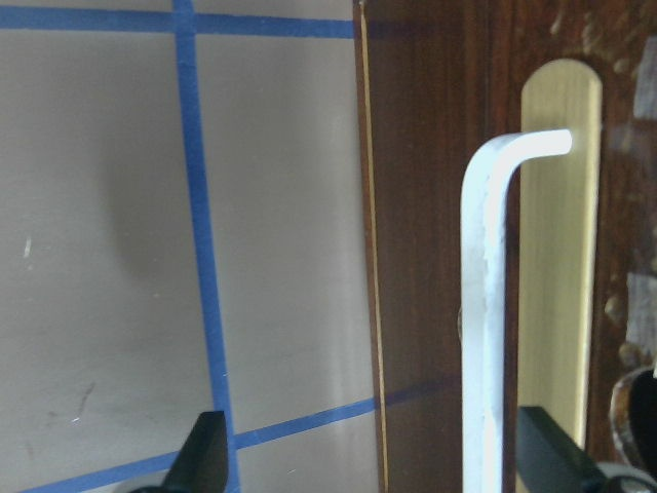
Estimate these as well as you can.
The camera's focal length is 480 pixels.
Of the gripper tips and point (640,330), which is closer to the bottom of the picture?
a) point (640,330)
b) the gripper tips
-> b
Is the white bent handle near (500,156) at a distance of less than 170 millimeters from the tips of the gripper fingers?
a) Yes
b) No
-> a
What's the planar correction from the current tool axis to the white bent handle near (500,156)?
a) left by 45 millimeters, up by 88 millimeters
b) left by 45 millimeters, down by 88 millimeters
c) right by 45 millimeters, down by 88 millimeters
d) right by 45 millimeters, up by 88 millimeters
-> d
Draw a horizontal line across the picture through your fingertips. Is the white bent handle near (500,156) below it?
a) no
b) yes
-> a
